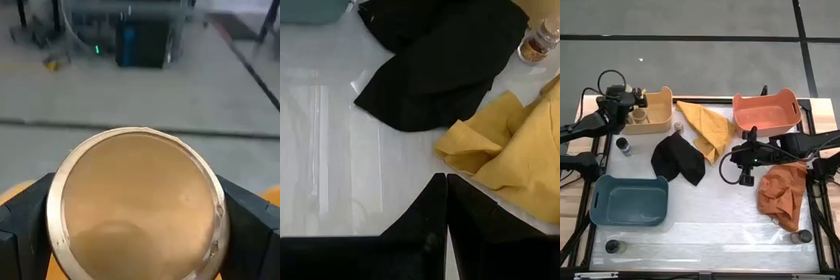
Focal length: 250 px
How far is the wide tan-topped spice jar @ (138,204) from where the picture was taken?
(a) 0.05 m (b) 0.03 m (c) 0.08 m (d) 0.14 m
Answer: (c)
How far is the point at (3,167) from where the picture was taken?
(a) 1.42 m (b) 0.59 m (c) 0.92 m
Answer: (a)
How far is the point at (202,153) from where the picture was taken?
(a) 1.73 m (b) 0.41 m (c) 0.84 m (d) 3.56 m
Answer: (a)
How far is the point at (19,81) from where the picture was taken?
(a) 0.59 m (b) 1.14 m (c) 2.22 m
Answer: (c)
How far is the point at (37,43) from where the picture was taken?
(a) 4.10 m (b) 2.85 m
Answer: (b)
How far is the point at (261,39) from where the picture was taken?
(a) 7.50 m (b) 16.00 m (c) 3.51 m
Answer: (c)
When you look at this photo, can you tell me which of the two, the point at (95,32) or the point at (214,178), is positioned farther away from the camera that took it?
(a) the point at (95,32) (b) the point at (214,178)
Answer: (a)
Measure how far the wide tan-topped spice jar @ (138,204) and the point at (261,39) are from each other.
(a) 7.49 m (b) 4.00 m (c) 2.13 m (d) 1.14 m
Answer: (b)
